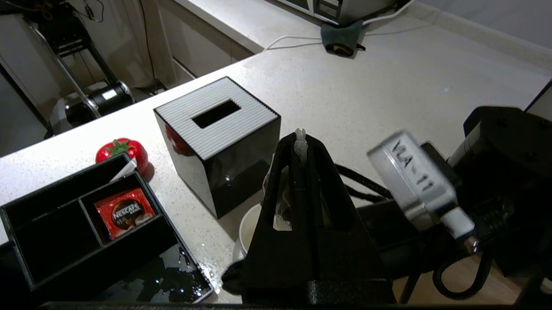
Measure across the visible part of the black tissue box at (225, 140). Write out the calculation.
Actual size ≈ 19.3 cm
Endpoints: (191, 92), (260, 189)
Apparent size = √((260 - 191)² + (189 - 92)²) = 119 px
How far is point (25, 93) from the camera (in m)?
1.467
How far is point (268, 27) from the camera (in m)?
0.884
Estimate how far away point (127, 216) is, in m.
0.407
